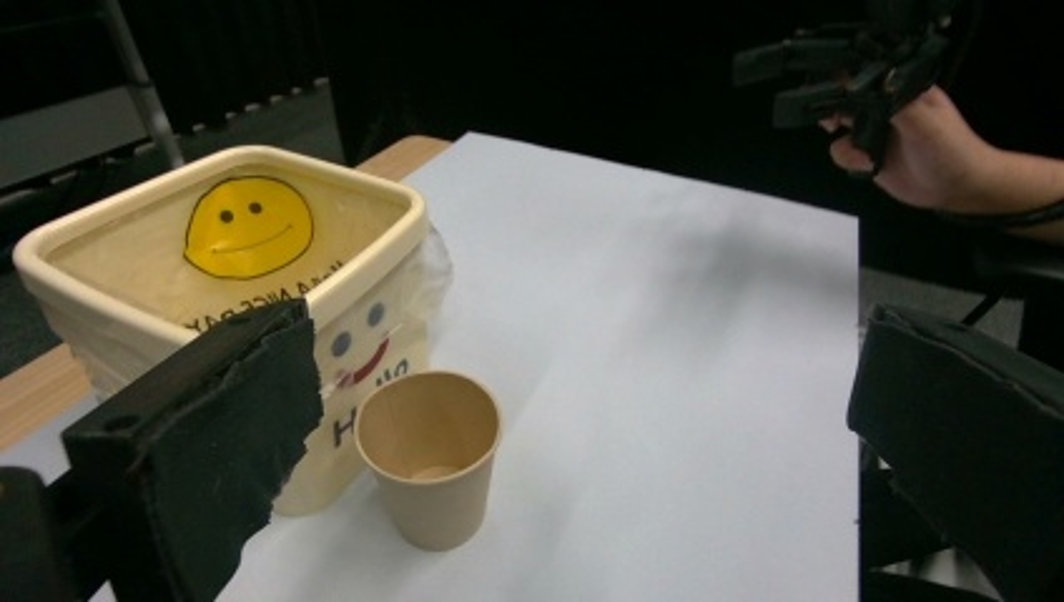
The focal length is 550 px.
The tan paper cup sits 320 mm from the camera.
To fit around the tan paper cup, the fingers should spread 67 mm.
